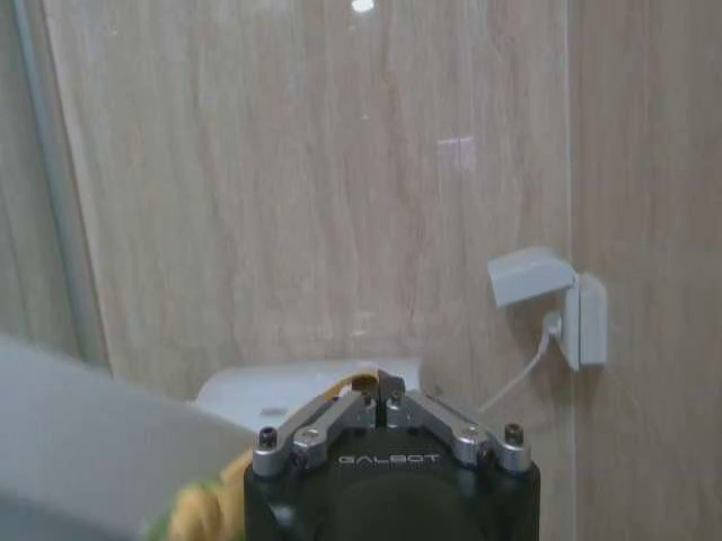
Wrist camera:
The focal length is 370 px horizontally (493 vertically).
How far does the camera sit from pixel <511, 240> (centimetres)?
68.8 cm
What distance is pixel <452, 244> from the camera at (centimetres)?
71.0 cm
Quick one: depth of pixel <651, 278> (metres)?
0.415 m
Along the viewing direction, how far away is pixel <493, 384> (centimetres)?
73.6 cm
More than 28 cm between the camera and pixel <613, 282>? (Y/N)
Y
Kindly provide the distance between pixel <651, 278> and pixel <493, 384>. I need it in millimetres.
366 mm
